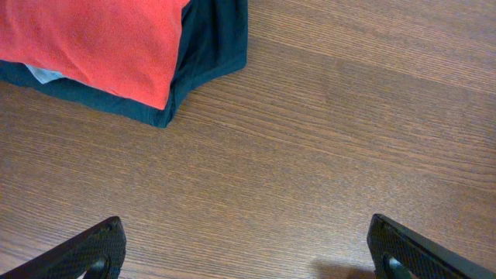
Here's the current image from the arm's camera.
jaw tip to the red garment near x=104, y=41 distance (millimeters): 149
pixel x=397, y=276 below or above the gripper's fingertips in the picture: below
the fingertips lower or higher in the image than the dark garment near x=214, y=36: lower
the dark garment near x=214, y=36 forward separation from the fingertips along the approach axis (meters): 0.202
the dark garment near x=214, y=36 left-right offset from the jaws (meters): 0.035 to the left
